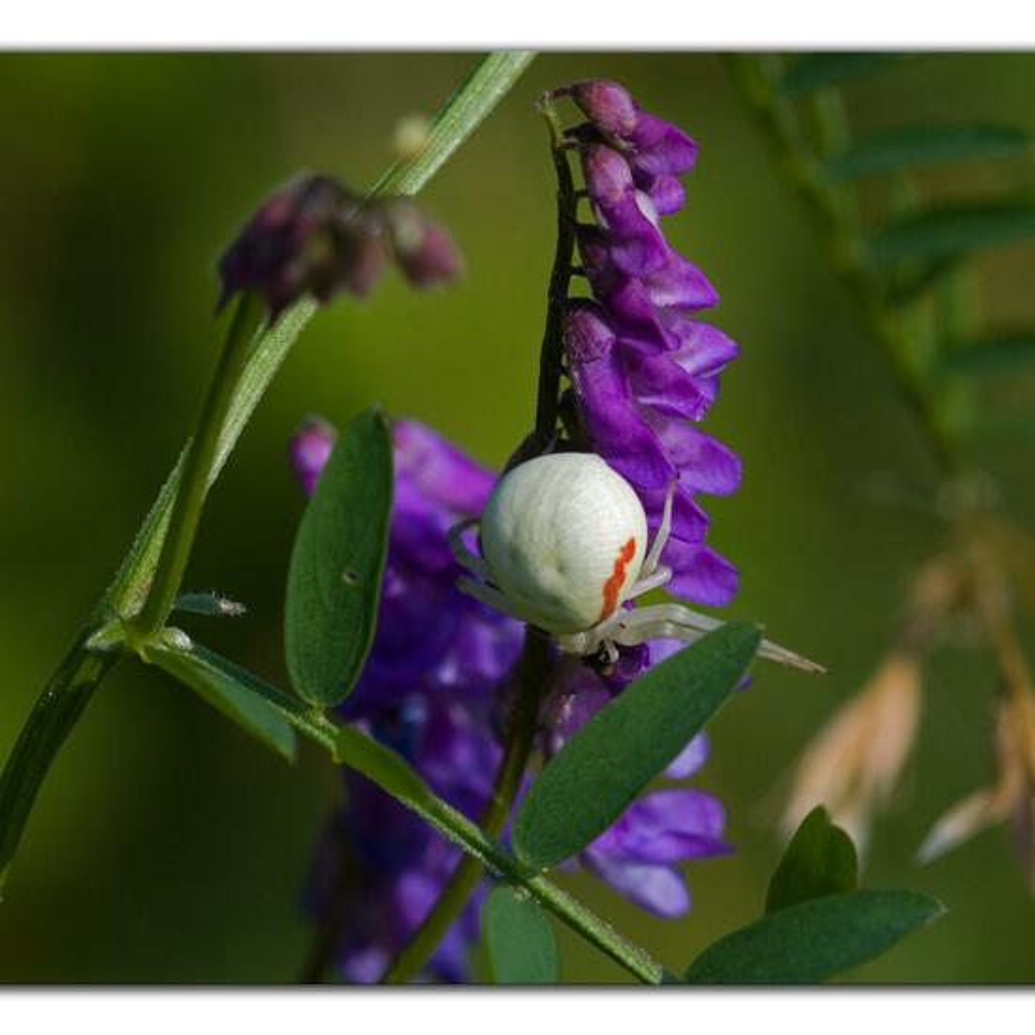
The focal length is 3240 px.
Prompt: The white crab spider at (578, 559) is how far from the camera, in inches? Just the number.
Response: 7.4

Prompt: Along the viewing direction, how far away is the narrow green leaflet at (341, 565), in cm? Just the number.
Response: 18.2

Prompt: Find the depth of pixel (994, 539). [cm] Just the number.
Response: 27.6

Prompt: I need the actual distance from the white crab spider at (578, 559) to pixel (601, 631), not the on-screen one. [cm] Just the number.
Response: 0.7

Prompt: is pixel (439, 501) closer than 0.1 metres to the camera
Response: No

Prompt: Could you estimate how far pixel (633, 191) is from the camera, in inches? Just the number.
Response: 7.3

